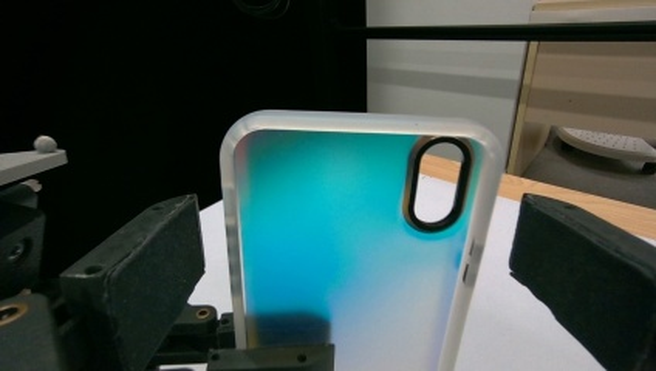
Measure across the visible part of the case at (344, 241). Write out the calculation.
True span: about 6.5 cm
Opposite edges: (227, 236), (483, 247)
Apparent span = sqrt((483 - 227)^2 + (247 - 236)^2) = 256 px
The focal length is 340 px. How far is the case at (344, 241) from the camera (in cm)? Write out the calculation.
Distance from the camera = focal length * true span / apparent span = 340 * 6.5 / 256 = 8.6 cm
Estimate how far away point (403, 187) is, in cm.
8.0
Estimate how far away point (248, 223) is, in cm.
8.2
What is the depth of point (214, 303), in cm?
30.9
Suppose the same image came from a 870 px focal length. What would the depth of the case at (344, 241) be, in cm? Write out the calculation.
Distance from the camera = focal length * true span / apparent span = 870 * 6.5 / 256 = 22.1 cm
